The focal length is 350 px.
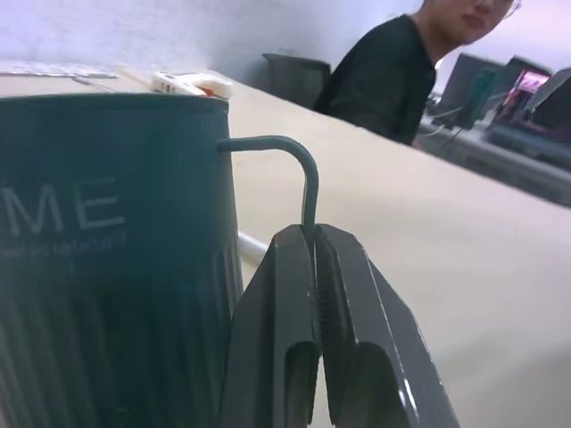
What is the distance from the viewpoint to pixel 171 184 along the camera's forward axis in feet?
0.254

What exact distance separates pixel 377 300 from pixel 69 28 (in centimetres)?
66.3

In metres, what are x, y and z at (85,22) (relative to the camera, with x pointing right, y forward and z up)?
(-0.318, 0.550, 0.307)

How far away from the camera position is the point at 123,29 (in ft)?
1.988

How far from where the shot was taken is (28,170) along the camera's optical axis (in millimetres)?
66

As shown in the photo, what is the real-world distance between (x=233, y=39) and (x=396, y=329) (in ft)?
2.925

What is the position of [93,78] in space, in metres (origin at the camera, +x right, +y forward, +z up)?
(-0.302, 0.545, 0.215)

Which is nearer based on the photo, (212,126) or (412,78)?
(212,126)

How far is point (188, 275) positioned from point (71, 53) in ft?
2.072

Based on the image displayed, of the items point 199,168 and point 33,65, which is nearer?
point 199,168

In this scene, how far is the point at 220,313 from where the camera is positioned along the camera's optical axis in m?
0.091

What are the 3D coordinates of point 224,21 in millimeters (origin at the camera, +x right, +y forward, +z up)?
(-138, 787, 438)

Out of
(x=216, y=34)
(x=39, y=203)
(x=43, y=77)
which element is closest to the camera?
(x=39, y=203)

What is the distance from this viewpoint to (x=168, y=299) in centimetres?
7.9

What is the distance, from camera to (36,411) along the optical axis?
0.270ft

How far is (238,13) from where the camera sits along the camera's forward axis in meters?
0.806

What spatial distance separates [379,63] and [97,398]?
97.4 cm

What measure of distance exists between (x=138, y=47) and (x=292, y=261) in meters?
0.710

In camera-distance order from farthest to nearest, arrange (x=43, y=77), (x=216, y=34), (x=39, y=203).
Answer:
1. (x=216, y=34)
2. (x=43, y=77)
3. (x=39, y=203)

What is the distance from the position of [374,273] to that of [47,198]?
0.067 metres

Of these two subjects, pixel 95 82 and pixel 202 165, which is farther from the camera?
pixel 95 82

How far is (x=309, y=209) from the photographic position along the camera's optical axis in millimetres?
100

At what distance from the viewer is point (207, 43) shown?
2.544 feet
